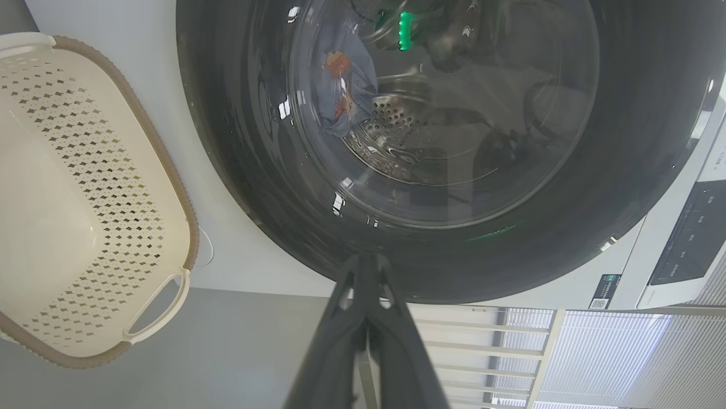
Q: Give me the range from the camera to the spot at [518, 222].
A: Around 0.351 meters
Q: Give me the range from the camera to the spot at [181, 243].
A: Around 0.433 meters
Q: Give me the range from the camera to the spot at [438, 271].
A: Around 0.382 meters
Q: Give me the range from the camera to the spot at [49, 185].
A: Around 0.381 meters
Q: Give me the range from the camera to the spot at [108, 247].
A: Around 0.432 meters
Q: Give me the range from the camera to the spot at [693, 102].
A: Around 0.249 meters
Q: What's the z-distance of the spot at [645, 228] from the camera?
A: Around 0.354 meters
